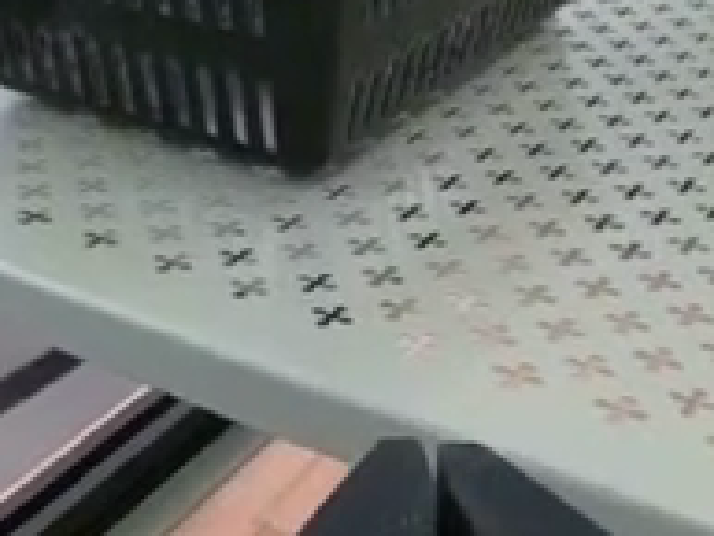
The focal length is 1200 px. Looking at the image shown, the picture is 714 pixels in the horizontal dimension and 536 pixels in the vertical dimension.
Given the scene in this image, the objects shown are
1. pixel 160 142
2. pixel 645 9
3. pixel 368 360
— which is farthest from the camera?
pixel 645 9

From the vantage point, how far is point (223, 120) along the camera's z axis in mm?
234

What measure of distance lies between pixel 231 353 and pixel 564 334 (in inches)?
2.05

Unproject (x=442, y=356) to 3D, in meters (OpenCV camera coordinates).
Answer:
(0.013, 0.014, 0.182)

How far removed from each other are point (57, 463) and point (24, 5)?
170 millimetres

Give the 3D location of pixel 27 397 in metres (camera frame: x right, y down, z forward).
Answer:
(-0.506, 0.199, 1.820)

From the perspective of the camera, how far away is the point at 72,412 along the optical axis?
70.48 inches

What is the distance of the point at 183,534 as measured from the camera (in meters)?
0.37

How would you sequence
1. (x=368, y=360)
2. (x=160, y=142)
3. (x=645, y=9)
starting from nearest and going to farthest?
(x=368, y=360) → (x=160, y=142) → (x=645, y=9)

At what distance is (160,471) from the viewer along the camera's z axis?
386 millimetres

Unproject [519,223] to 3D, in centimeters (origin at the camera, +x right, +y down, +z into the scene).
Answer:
(3.0, -0.8, 22.1)

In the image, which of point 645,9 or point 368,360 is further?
point 645,9

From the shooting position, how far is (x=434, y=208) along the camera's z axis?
226 mm

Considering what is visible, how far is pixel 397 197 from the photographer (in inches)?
8.99

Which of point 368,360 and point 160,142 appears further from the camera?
point 160,142

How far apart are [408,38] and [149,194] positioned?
0.195ft

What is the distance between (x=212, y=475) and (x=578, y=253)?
21.1cm

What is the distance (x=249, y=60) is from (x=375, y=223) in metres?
0.04

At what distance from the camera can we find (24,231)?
0.709 feet

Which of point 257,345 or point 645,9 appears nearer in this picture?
point 257,345

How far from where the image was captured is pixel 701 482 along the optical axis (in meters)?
0.16

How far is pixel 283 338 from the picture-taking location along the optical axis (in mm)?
186
